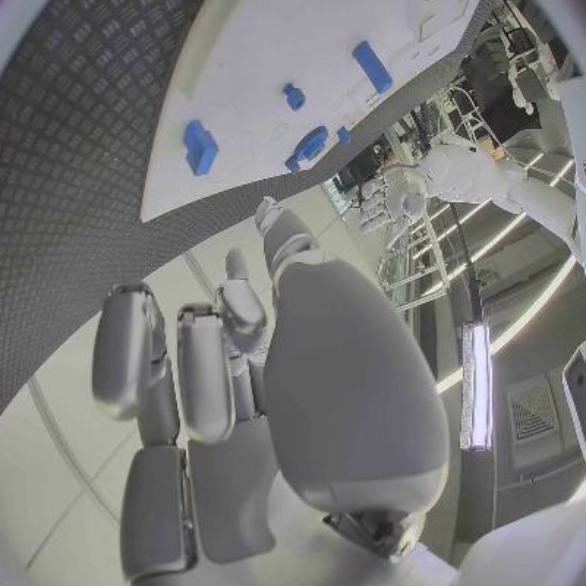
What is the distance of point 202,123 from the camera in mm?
104

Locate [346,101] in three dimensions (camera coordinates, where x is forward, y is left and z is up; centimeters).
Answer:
(22.0, -7.4, 21.0)

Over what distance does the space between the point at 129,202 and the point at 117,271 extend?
0.297 ft

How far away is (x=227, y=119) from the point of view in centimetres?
11.8

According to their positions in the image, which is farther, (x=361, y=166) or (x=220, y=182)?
(x=361, y=166)

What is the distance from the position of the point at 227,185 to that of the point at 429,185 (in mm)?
370

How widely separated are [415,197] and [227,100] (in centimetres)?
36.9

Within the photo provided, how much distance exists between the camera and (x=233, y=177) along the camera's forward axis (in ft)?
0.709

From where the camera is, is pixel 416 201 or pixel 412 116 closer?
pixel 416 201

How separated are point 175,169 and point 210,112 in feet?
0.147

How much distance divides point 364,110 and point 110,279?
0.421m

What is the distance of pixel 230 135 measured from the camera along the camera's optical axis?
0.138 m

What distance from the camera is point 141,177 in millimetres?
103

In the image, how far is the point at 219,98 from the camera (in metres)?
0.095

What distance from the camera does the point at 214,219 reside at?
0.960 feet

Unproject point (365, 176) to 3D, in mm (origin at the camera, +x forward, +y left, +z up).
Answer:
(1596, -648, 833)

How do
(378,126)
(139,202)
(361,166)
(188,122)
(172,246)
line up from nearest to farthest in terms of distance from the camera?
(188,122)
(139,202)
(172,246)
(378,126)
(361,166)

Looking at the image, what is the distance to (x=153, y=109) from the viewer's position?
71 millimetres

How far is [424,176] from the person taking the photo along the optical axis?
31.9cm

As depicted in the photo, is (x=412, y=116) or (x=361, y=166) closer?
(x=412, y=116)

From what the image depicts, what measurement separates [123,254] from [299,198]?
4.266 ft

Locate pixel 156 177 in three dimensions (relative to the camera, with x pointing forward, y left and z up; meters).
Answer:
(0.110, 0.095, 0.065)

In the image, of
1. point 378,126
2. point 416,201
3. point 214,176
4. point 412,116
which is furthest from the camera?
point 412,116
